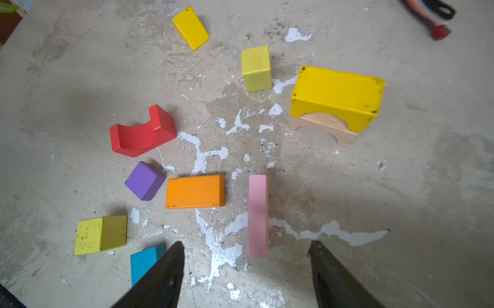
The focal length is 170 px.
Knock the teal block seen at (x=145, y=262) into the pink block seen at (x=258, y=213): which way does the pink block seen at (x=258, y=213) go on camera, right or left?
Right.

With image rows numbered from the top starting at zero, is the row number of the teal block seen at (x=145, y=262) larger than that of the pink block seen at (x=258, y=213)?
Yes.

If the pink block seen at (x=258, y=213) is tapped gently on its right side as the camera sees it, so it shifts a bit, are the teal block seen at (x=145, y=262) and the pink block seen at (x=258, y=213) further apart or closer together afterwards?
Closer together.

